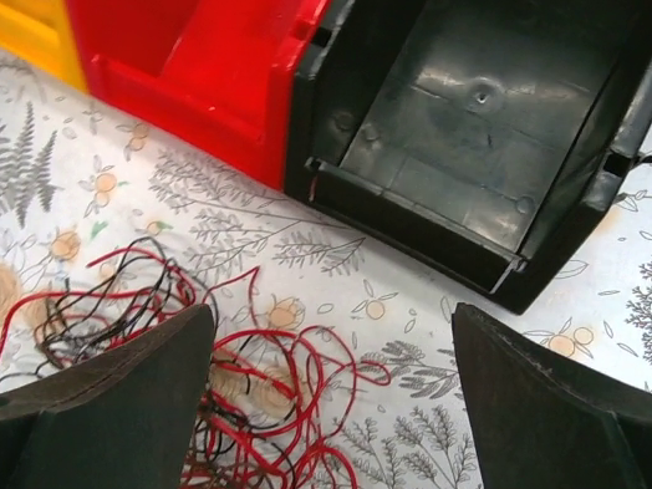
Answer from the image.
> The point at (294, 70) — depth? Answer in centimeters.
I'd estimate 18.4cm.
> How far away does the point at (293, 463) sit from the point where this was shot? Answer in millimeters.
Roughly 244mm from the viewpoint.
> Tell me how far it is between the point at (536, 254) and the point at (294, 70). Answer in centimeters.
Close to 11.5cm.
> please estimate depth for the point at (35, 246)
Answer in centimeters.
That's 29.2cm.
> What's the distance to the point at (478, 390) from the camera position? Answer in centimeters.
About 12.3cm.
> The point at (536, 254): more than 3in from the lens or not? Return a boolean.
true
